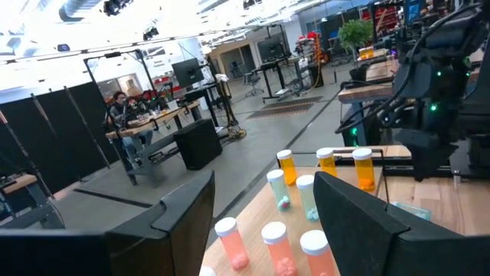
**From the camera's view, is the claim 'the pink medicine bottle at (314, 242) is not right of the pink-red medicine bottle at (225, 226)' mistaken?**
Yes

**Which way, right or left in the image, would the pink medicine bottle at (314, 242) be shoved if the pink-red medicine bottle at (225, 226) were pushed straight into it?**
Right

